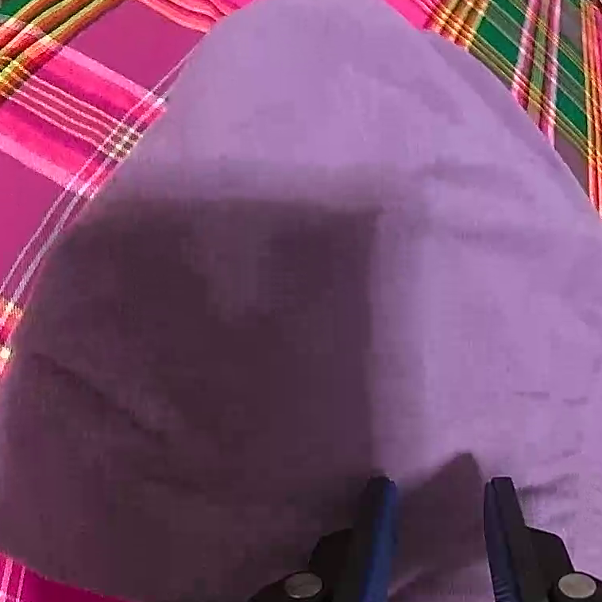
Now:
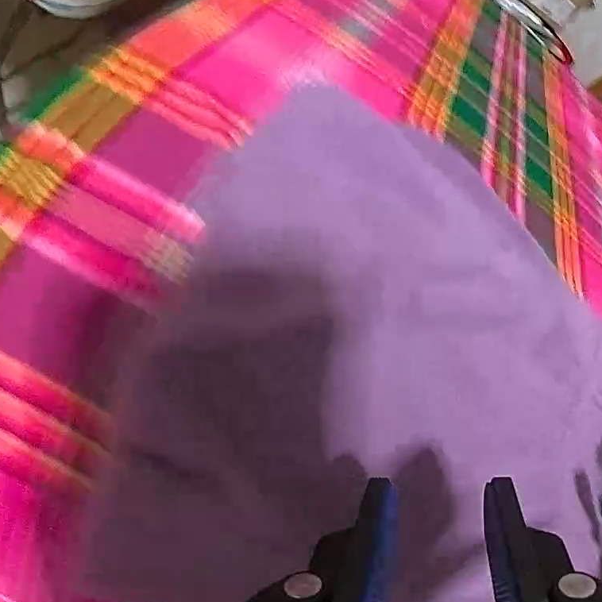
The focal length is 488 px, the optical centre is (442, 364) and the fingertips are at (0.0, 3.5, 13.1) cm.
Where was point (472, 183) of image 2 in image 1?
[500, 96]
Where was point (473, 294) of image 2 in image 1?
[494, 211]
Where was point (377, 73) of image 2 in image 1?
out of view
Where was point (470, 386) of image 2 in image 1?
[484, 318]
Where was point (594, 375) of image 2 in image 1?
out of view
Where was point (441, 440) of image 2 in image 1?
[449, 384]
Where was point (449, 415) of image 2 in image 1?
[457, 353]
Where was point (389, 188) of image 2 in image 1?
[401, 87]
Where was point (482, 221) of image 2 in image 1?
[508, 136]
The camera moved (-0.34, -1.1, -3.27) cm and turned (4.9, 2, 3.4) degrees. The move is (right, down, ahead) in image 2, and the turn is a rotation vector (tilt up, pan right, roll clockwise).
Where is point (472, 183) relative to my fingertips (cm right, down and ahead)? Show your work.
Same point in image 1: (500, 96)
Lens distortion: too large to triangulate
Depth by eye: about 23.5 cm
Right of the camera: about 1.5 cm
Down from the camera: about -9.2 cm
From the fingertips = (right, down, depth) - fingertips = (1.5, -9.2, 23.5) - (0.0, 3.5, 13.1) = (1.5, -12.7, 10.4) cm
If I closed now, would that point be between the fingertips? no
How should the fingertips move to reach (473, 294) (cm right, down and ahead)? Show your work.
Same point in image 1: (494, 211)
Lens distortion: too large to triangulate
Depth by eye: about 18.8 cm
Right of the camera = (x - centre x) * depth / focal length = (473 - 442) * 18.8 / 488 = 1.2 cm
Down from the camera = (y - centre y) * depth / focal length = (294 - 364) * 18.8 / 488 = -2.7 cm
From the fingertips = (right, down, depth) - fingertips = (1.2, -2.7, 18.8) - (0.0, 3.5, 13.1) = (1.2, -6.2, 5.7) cm
If I closed now, would that point be between the fingertips? no
